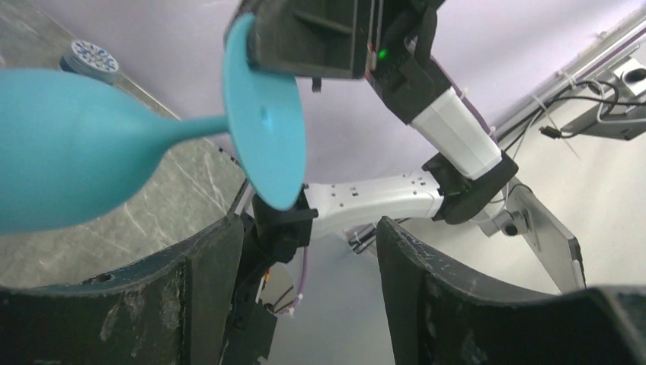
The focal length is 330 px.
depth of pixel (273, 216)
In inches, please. 15.5
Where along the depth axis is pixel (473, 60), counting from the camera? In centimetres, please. 58.8
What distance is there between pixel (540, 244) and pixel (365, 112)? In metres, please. 0.423
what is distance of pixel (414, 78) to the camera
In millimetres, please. 293
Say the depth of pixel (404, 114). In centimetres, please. 31.9
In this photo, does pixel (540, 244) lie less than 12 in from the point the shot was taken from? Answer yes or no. no
